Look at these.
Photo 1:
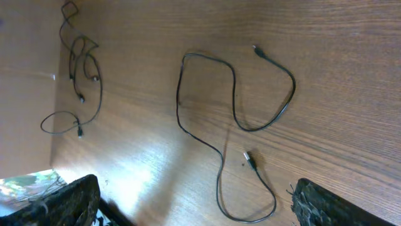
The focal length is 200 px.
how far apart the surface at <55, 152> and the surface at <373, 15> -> About 41 inches.
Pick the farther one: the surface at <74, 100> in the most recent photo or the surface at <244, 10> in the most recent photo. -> The surface at <74, 100> in the most recent photo.
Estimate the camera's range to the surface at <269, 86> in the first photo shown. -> About 12 inches.
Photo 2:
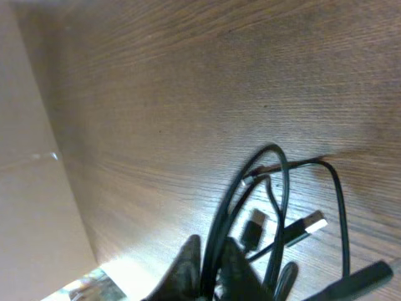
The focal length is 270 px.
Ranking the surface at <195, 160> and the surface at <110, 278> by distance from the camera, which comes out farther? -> The surface at <110, 278>.
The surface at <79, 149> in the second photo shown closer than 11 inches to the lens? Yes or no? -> No.
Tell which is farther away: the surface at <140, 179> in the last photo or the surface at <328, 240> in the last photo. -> The surface at <140, 179> in the last photo.
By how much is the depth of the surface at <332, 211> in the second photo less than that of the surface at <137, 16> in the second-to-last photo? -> 13 inches.
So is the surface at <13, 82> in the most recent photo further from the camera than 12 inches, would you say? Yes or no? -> Yes.
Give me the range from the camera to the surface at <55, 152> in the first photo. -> About 33 inches.
